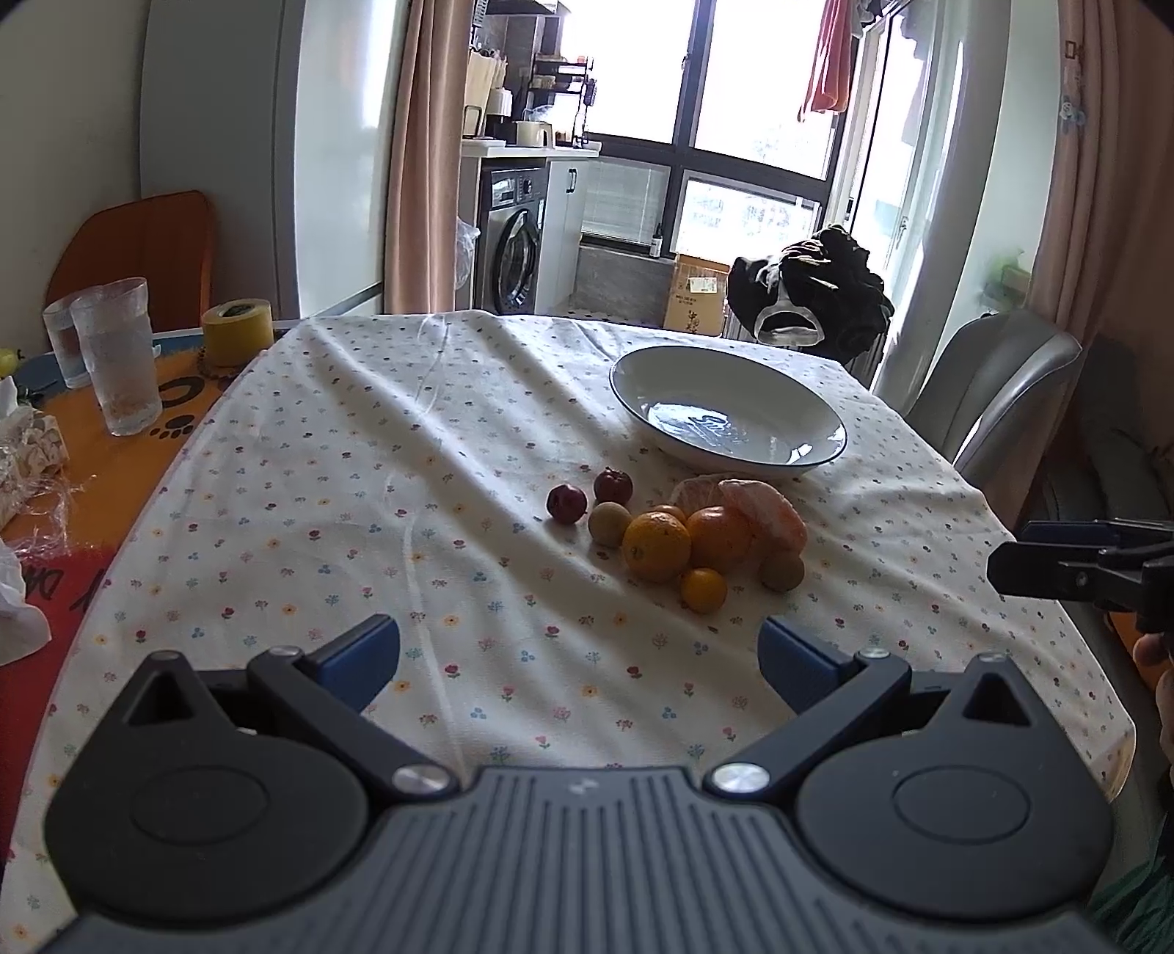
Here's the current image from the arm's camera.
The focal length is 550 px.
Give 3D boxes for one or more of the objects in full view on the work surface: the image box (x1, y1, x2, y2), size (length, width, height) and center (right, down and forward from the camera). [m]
orange fruit: [680, 569, 727, 615]; [0.026, 0.017, 0.018]; [0.064, 0.065, 0.292] m
orange fruit: [621, 511, 690, 583]; [0.036, 0.022, 0.036]; [0.038, 0.043, 0.301] m

